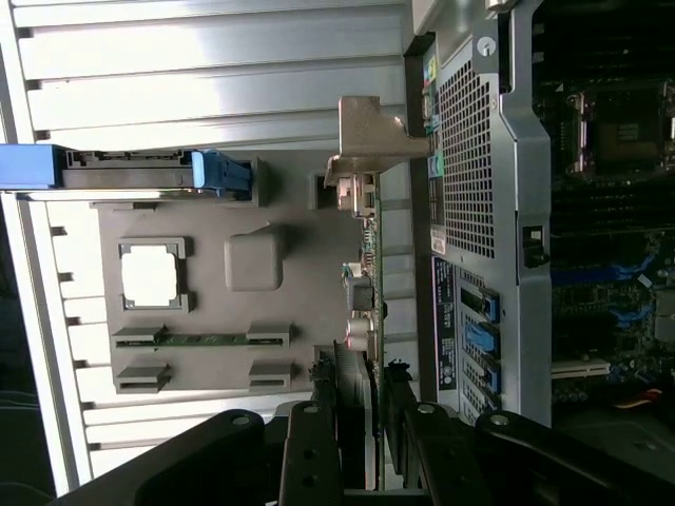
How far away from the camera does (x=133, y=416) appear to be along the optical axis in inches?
14.96

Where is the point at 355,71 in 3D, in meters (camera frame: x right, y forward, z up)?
(0.016, 0.342, 0.155)

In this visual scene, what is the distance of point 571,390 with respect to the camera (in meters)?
0.362

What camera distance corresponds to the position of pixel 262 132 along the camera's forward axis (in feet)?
1.139

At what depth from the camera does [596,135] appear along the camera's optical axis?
0.334 metres

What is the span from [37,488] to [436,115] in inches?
67.98

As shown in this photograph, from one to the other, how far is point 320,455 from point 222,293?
29.1 centimetres

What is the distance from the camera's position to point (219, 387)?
36.9 centimetres

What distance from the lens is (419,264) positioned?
1.146ft

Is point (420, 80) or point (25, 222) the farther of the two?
point (25, 222)

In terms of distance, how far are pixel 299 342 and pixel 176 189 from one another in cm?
20.3

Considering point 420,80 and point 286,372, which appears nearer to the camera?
point 420,80

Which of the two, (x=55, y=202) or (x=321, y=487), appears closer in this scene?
(x=321, y=487)

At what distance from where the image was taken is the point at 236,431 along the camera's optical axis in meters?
0.093

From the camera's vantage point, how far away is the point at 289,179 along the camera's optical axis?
1.144ft

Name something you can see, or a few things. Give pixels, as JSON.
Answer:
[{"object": "bracket", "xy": [370, 137]}]

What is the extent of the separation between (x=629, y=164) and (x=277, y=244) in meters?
0.306

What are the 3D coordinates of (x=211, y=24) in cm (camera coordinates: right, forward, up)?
(-10.1, 33.4, 19.0)
